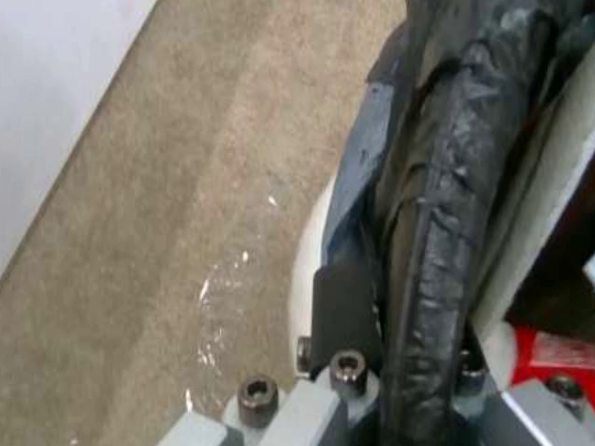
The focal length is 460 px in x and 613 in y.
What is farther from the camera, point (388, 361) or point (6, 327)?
point (6, 327)

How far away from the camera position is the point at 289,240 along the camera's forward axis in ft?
1.810

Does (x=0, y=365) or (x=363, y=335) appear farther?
(x=0, y=365)

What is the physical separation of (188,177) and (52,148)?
141 mm

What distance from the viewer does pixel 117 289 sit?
0.502 m

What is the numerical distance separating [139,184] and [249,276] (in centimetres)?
15.3

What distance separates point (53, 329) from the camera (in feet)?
1.573

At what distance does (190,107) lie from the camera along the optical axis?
1.987 feet

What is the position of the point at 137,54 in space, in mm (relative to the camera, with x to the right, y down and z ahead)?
(-207, -164, 625)

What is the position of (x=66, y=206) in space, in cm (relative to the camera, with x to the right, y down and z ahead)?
(-25.4, -1.3, 53.0)

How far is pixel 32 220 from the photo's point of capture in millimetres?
509

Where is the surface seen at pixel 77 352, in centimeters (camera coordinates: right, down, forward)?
(-22.0, 9.8, 47.4)

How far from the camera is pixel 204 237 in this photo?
21.18 inches

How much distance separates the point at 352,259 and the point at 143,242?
44.1cm

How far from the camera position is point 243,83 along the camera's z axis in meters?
0.634

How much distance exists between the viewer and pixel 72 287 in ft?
1.630

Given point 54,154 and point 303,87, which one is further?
point 303,87

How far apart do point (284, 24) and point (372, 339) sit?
630 millimetres

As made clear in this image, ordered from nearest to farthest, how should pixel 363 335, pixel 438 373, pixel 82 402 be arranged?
pixel 438 373 → pixel 363 335 → pixel 82 402

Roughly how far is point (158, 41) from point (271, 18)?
0.161 m

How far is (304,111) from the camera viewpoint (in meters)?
0.631

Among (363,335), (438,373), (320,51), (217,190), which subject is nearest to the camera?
(438,373)
